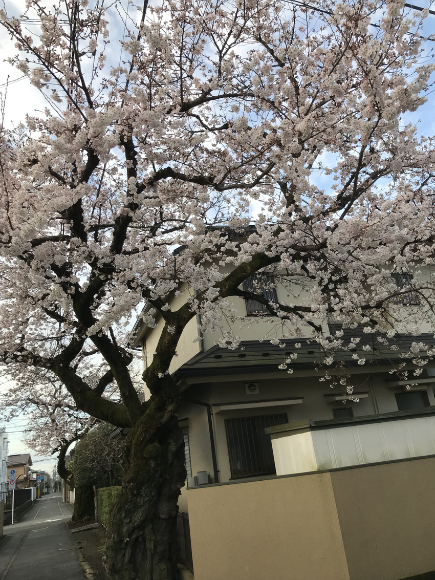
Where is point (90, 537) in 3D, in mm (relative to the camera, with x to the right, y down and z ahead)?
(-3872, 7526, 12539)

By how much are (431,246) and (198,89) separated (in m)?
4.81

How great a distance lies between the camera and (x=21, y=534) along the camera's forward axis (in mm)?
16250

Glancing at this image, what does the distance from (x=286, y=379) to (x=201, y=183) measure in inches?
176

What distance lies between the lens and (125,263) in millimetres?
5844

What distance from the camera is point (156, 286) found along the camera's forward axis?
20.3 feet

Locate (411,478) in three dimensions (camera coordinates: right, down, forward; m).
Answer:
(2.14, 2.08, 4.54)

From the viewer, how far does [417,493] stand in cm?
450

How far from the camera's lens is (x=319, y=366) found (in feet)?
25.8

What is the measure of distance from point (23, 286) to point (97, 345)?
2155 mm

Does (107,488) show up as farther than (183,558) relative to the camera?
Yes

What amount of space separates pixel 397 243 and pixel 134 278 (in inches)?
150

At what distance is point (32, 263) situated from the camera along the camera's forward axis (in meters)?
5.76

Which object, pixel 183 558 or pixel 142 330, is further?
pixel 142 330

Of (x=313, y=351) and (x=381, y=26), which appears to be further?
(x=313, y=351)

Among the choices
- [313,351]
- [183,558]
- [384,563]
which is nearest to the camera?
[384,563]

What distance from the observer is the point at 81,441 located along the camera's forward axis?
728 inches

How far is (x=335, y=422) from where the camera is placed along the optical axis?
4.56 metres

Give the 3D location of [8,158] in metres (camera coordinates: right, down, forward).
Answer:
(-3.05, -1.91, 6.01)

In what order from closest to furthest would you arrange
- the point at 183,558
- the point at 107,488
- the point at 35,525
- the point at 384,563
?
the point at 384,563
the point at 183,558
the point at 107,488
the point at 35,525

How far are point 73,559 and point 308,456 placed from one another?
792 centimetres

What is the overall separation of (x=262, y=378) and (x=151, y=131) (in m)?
4.82

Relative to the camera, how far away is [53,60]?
4.90m
